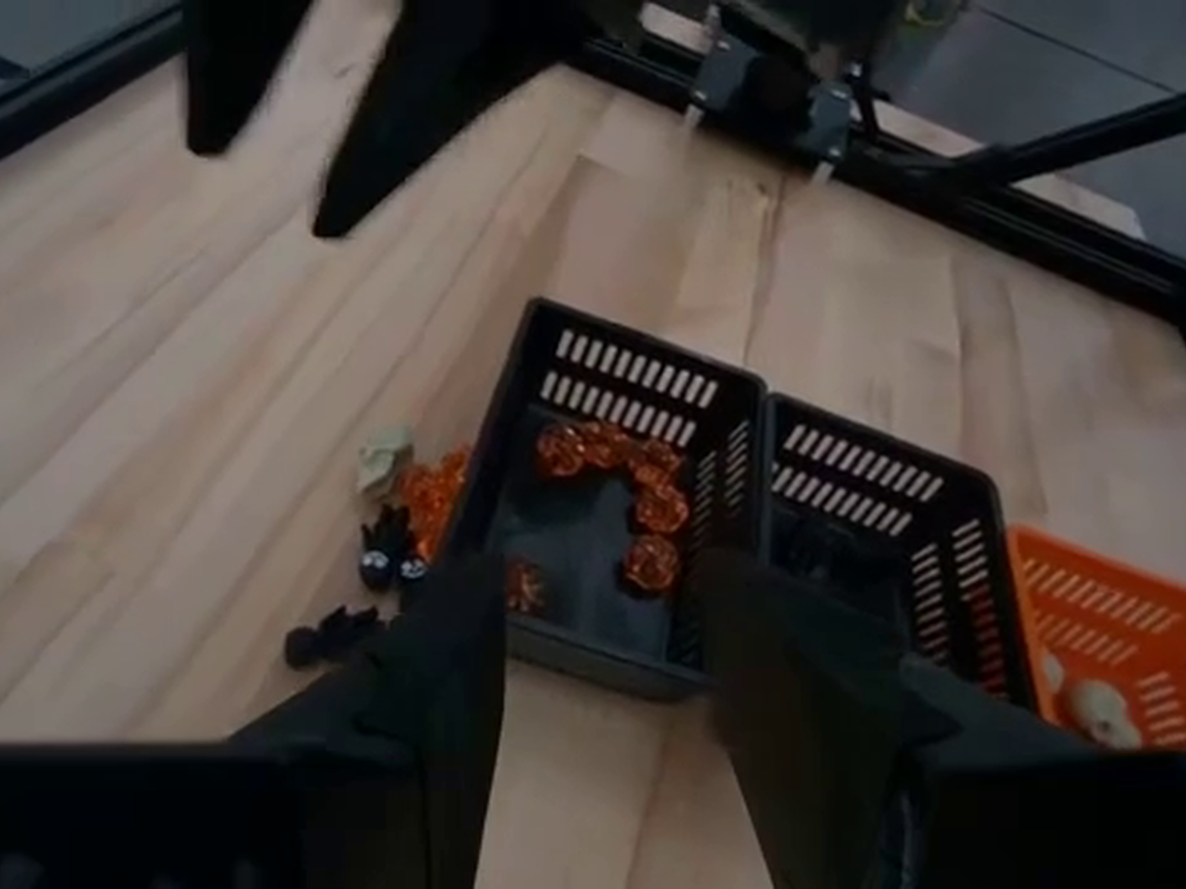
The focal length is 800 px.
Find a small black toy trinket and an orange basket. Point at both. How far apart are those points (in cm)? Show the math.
Small black toy trinket: pixel (386, 534), depth: about 31.5 cm
Orange basket: pixel (1140, 633), depth: about 35.9 cm
Offset in the image plane: about 33.5 cm
Depth offset = 35.9 - 31.5 = 4.4 cm
Total distance = sqrt(offset in the image plane^2 + depth offset^2) = sqrt(33.5^2 + 4.4^2) = 33.8 cm
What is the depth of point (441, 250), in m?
0.443
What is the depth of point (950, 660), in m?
0.331
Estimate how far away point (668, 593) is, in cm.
34.0
